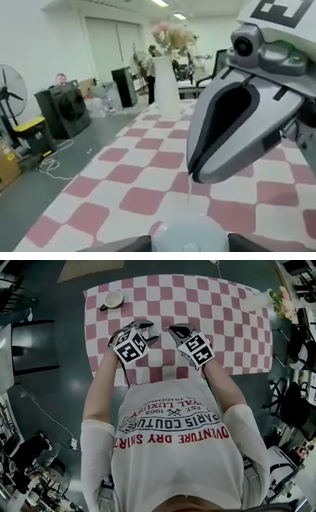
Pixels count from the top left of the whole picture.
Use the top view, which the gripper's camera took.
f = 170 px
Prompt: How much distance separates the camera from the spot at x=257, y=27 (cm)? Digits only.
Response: 11.3

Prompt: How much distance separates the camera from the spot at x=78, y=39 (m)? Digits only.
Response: 3.571

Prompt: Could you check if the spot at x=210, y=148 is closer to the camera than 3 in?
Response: No.

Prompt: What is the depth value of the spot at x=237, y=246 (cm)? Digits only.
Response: 6.7

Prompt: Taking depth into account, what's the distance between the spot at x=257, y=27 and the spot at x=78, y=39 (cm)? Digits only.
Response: 433.7

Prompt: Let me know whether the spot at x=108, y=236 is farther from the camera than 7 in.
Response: Yes.

